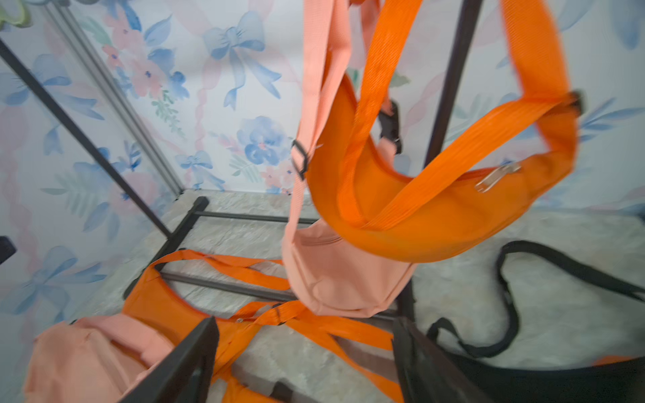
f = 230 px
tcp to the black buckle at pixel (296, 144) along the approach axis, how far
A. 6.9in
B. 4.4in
A.
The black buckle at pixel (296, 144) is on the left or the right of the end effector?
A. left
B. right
A.
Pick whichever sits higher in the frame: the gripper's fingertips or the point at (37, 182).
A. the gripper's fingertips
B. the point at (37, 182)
B.
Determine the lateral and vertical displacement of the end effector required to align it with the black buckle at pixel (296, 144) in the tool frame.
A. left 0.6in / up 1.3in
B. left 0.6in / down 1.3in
A.
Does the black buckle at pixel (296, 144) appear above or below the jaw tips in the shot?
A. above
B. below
A.
